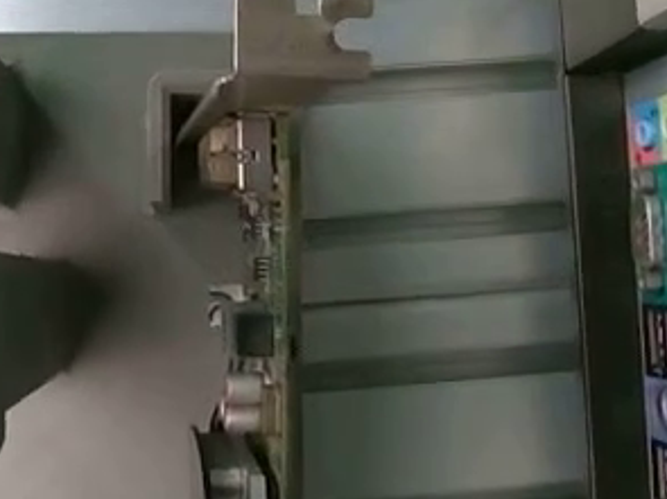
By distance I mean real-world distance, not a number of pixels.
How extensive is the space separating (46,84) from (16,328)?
0.121 m

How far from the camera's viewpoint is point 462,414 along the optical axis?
0.828ft

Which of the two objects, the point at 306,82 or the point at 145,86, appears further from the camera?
the point at 145,86

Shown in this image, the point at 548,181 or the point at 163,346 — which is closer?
the point at 163,346

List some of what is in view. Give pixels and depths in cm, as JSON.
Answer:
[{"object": "silver bracket", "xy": [292, 37], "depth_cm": 12.2}]

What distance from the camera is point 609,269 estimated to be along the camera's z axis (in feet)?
0.790

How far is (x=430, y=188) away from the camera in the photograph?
0.253m

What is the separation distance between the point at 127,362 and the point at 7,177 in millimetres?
58

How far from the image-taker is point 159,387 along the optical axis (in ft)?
0.775

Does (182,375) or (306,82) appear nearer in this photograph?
(306,82)

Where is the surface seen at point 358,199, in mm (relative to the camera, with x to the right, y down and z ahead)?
(6, -14, 250)

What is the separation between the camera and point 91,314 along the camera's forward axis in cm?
23.4

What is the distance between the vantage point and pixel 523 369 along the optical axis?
0.836 ft

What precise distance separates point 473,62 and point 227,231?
83 millimetres

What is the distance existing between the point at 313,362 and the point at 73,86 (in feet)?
0.327

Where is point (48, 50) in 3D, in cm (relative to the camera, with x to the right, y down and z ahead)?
(-7.7, -5.4, 23.5)

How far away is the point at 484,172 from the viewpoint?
0.255 metres

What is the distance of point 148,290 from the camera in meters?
0.237
